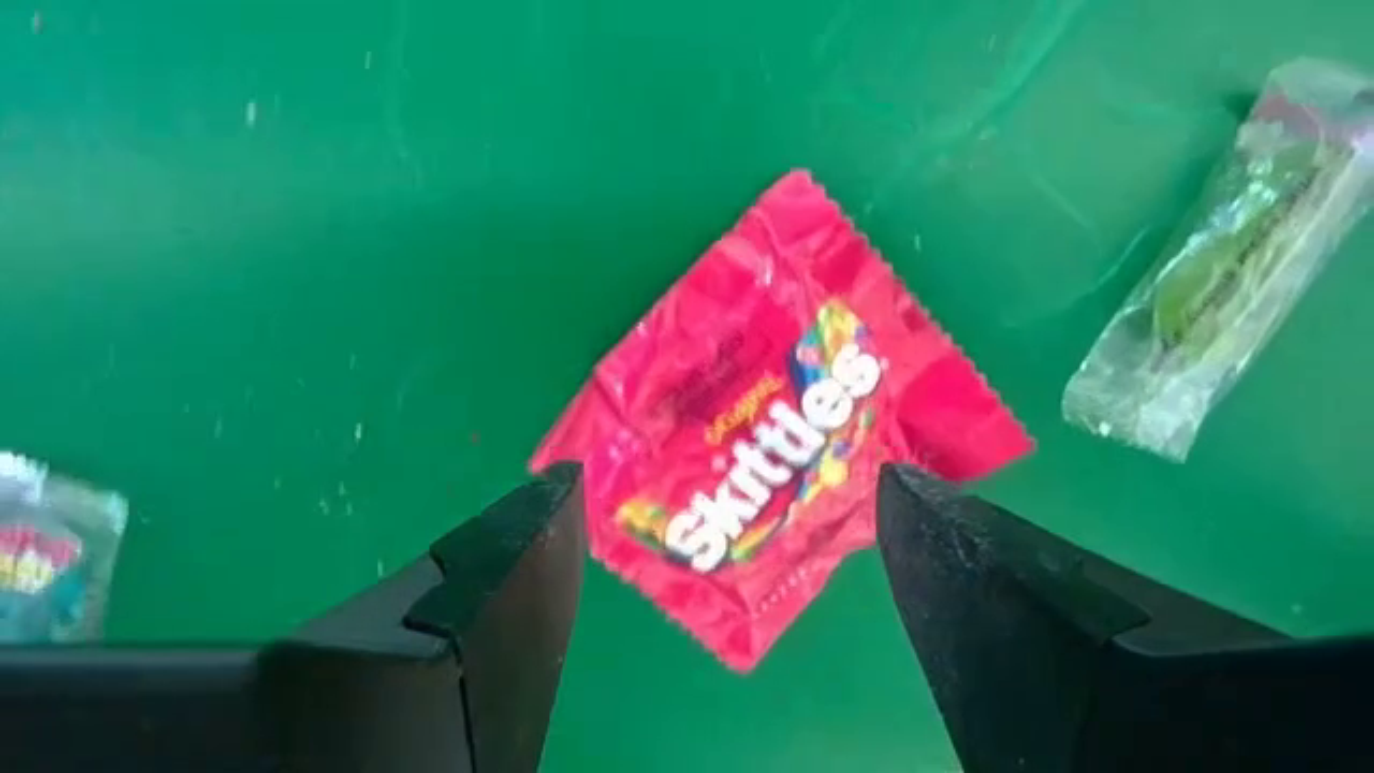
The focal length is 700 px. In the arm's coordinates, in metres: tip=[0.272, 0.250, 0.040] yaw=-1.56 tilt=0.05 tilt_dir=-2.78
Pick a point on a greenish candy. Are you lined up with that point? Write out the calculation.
Greenish candy: at (1224, 256)
Spot straight below the gripper: (736, 407)
Offset right in the picture ≈ 0.094 m
Offset up in the picture ≈ 0.030 m
Picture right, in the arm's axes = (cos(yaw), sin(yaw)) = (cos(-1.56), sin(-1.56)) = (0.011, -1.000)
Picture up, in the arm's axes = (-sin(yaw), cos(yaw)) = (1.000, 0.011)
Move = offset right * picture right + offset up * picture up = 0.094 * (0.011, -1.000) + 0.030 * (1.000, 0.011) = (0.031, -0.094) m
Goal = tip + move = (0.272, 0.250) + (0.031, -0.094) = (0.303, 0.156) m
Length of the move = sqrt(0.031^2 + (-0.094)^2) = 0.099 m
Lined up (within 0.02 m)? 0.099 >= 0.02, so no
